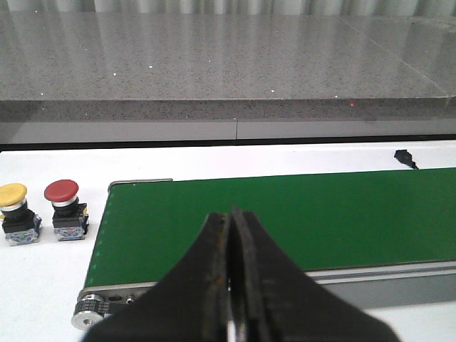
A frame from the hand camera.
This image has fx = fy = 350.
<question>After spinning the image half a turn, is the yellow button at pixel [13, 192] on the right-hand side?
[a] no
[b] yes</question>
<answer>[b] yes</answer>
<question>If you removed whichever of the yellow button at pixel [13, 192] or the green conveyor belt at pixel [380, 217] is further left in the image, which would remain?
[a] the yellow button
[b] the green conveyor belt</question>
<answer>[b] the green conveyor belt</answer>
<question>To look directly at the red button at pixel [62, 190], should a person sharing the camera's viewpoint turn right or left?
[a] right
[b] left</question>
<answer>[b] left</answer>
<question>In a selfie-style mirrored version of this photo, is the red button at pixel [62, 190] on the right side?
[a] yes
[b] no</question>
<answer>[a] yes</answer>
